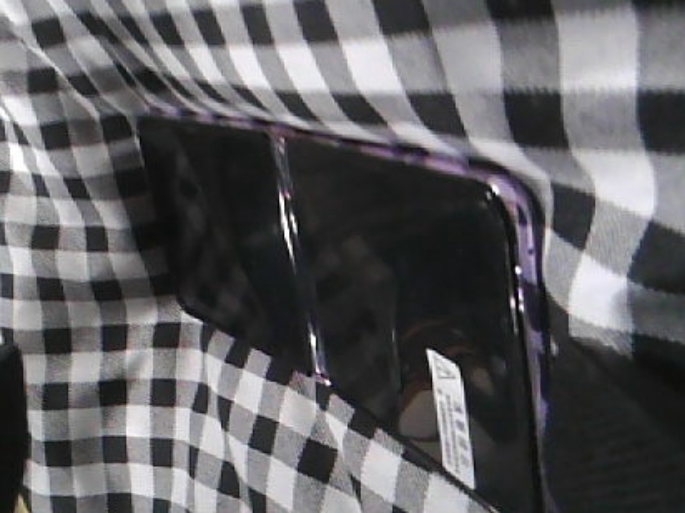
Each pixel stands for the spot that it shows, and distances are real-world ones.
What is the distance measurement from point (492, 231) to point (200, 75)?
84 millimetres

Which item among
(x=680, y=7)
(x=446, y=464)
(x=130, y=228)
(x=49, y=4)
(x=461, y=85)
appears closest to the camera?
(x=680, y=7)

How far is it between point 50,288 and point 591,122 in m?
0.233

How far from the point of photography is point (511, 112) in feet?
0.420

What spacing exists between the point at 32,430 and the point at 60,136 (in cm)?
11.1

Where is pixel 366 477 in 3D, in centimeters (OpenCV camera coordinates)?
(0.6, 5.5, 21.3)

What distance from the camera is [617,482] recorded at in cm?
10.5

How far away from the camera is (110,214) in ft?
0.919

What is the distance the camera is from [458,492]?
7.59 inches

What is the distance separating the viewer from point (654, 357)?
0.408 feet

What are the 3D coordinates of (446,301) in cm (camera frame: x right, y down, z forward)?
(2.1, 0.9, 16.9)

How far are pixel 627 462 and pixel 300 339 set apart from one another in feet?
0.425

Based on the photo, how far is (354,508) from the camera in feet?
0.724

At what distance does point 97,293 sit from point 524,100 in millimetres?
211

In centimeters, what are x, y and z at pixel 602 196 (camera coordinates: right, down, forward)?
(3.8, -0.9, 12.2)

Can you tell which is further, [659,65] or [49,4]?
[49,4]

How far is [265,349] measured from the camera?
0.245m

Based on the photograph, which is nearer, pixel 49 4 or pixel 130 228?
pixel 49 4

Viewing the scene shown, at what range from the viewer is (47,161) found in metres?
0.274

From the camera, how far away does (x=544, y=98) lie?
12.0cm

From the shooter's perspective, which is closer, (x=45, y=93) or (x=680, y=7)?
(x=680, y=7)

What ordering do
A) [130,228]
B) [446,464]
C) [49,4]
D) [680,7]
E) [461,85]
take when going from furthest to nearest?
[130,228] → [49,4] → [446,464] → [461,85] → [680,7]

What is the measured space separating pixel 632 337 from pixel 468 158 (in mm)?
44
